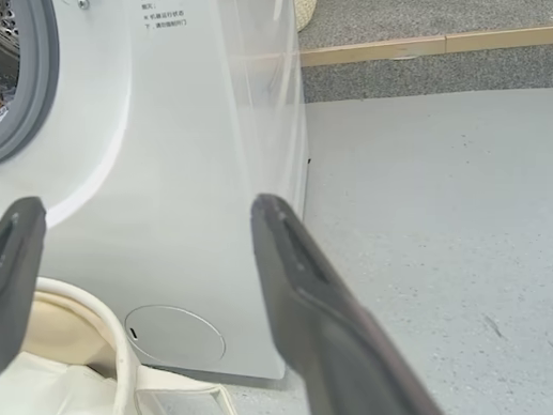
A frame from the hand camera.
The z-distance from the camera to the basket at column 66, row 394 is 0.518 meters.
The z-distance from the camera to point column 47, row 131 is 0.444 meters.
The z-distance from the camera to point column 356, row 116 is 1.084 meters.
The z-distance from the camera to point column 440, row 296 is 0.743 meters.
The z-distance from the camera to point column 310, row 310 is 0.083 meters.
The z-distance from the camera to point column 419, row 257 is 0.797 meters.
